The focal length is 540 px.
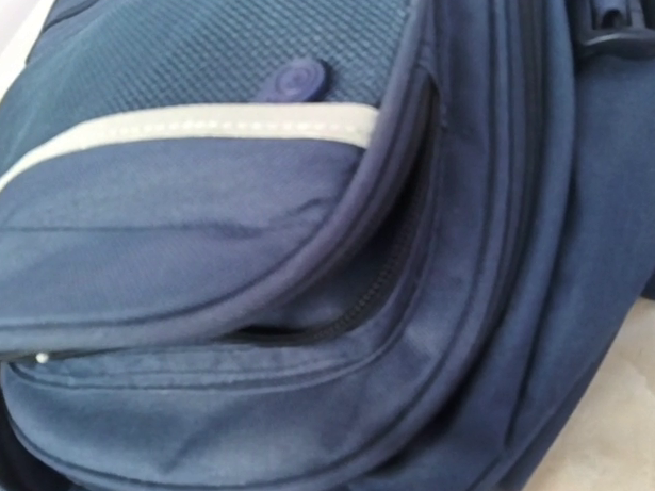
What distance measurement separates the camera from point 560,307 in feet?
0.444

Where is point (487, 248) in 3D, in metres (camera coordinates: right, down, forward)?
(0.039, 0.001, 0.128)

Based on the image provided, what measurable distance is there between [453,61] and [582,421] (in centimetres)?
12.6

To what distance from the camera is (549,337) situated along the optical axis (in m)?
0.135

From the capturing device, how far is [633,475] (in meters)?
0.156

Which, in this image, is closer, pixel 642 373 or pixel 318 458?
pixel 318 458

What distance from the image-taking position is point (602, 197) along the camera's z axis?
13.8 centimetres

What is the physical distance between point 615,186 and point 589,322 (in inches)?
1.48

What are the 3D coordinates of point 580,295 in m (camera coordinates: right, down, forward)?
(0.067, 0.013, 0.136)

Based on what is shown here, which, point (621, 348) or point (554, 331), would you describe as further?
point (621, 348)

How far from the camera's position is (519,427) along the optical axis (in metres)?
0.136

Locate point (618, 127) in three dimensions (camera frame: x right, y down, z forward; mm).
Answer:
(82, -33, 140)

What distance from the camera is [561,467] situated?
167 millimetres

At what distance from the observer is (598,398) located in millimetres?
171

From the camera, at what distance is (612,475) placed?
0.520 ft

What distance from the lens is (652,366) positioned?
0.545 feet

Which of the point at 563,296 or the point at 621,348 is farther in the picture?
the point at 621,348

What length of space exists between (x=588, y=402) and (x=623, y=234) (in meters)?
0.067
